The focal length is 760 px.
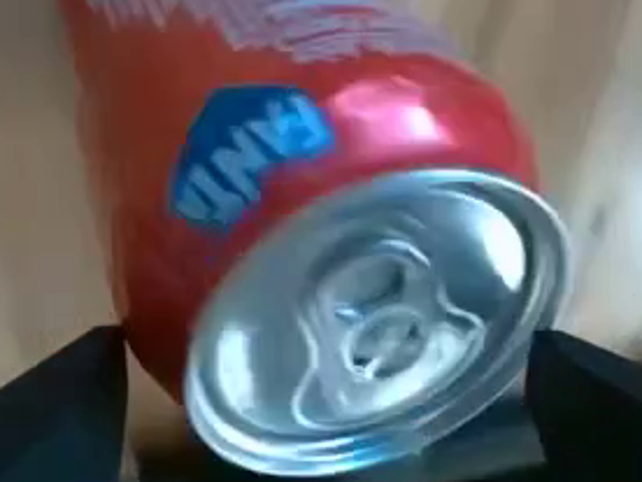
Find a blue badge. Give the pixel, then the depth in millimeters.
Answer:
(243,147), 88 millimeters

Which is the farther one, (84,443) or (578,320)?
(578,320)

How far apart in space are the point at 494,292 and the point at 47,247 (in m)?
0.152

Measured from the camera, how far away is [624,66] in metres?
0.252

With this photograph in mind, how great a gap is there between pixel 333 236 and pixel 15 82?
13.0cm

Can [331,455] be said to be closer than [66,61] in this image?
Yes

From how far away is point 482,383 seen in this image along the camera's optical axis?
0.380 feet

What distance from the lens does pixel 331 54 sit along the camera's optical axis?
0.093m

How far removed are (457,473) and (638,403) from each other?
266 mm

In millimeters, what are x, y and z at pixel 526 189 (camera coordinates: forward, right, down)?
(97, 26, -6)

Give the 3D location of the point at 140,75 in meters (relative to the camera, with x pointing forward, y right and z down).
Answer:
(0.104, -0.025, -0.023)

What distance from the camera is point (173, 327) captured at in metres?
0.092

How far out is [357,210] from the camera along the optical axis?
90 millimetres

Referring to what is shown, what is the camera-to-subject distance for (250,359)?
0.097m

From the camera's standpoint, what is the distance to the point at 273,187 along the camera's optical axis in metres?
0.086

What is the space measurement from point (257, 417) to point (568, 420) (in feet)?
0.130

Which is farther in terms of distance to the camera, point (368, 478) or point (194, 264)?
point (368, 478)

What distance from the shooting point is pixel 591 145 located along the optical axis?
0.269m
